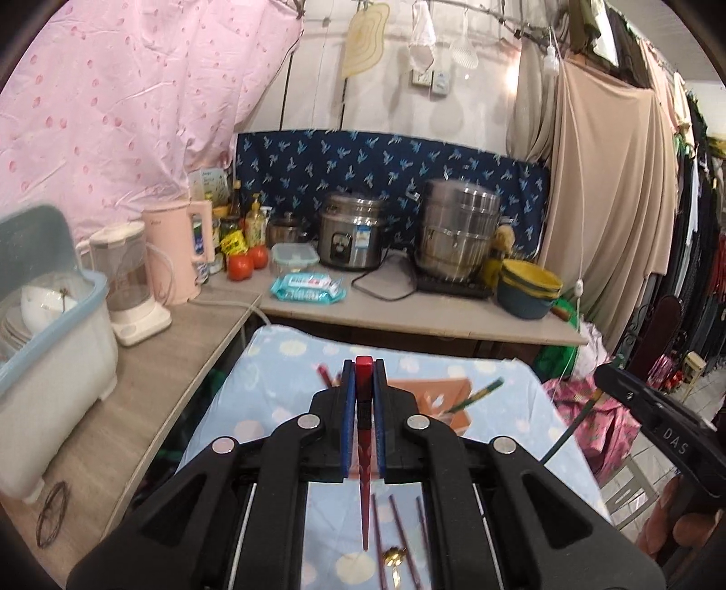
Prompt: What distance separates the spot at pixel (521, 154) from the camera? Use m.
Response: roughly 1.056 metres

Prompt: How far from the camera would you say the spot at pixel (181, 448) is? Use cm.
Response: roughly 32.1 centimetres

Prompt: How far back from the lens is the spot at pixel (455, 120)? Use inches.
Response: roughly 42.5 inches

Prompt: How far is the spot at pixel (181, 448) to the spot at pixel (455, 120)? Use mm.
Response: roughly 1488 millimetres

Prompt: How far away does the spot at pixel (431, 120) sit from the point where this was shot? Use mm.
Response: roughly 1086 millimetres

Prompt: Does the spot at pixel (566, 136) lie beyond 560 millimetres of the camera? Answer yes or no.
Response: yes

